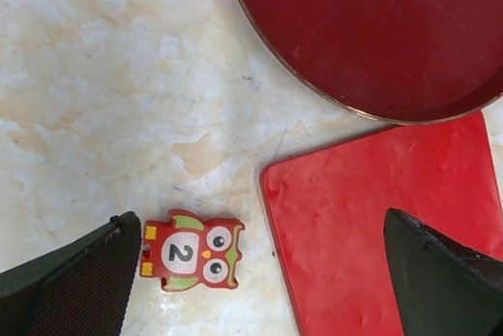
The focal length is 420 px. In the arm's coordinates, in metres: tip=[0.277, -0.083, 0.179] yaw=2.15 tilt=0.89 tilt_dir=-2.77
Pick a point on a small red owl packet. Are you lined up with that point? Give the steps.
Small red owl packet: at (193, 252)
Where the gripper would land if it went straight down: (206, 191)
Offset right in the image ≈ -0.011 m
Offset up in the image ≈ -0.041 m
Image right, in the arm's axes = (cos(yaw), sin(yaw)) = (cos(2.15), sin(2.15)) = (-0.547, 0.837)
Image up, in the arm's axes = (-sin(yaw), cos(yaw)) = (-0.837, -0.547)
Move = offset right * image right + offset up * image up = -0.011 * (-0.547, 0.837) + (-0.041) * (-0.837, -0.547) = (0.040, 0.013) m
Target = tip + move = (0.277, -0.083) + (0.040, 0.013) = (0.317, -0.070) m
Length of the move = sqrt(0.040^2 + 0.013^2) = 0.042 m
Lined up (within 0.02 m)? 0.042 >= 0.02, so no
